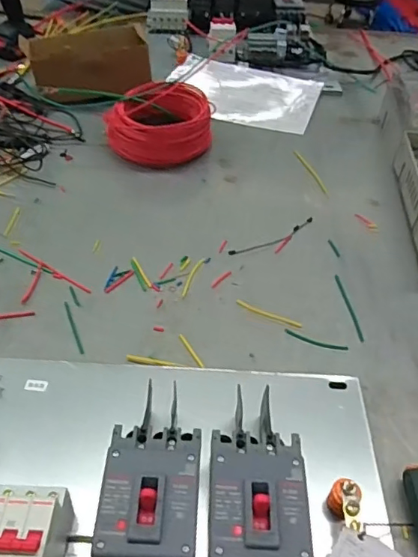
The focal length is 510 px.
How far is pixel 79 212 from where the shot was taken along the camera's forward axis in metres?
0.761

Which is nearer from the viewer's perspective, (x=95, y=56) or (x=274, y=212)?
(x=274, y=212)

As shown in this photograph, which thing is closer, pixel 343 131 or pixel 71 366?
pixel 71 366

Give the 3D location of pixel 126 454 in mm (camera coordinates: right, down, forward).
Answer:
(-67, 143, 407)

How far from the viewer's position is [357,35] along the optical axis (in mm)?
1370

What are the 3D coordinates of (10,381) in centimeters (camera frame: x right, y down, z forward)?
(-20.8, 10.8, 52.5)

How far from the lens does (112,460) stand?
39.8cm

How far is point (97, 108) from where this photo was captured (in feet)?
3.248

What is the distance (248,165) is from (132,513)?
64.2cm

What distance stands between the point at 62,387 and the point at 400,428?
351mm

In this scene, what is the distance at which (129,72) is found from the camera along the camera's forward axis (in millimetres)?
1018

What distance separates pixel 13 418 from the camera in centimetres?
49.8

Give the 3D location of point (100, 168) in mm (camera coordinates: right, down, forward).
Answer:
(-183, -186, 865)

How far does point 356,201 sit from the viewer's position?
80.2 centimetres

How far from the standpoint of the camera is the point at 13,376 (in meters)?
0.531

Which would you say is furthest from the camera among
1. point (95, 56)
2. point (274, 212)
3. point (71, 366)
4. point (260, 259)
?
point (95, 56)

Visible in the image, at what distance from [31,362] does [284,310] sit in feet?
0.995

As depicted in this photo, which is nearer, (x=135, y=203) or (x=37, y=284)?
(x=37, y=284)

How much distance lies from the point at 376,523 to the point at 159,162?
0.644 metres

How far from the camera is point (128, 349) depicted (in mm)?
581

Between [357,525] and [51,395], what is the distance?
12.36 inches

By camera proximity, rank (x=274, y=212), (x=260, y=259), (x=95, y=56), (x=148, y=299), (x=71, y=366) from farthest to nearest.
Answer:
(x=95, y=56), (x=274, y=212), (x=260, y=259), (x=148, y=299), (x=71, y=366)

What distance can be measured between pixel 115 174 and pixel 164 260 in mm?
245
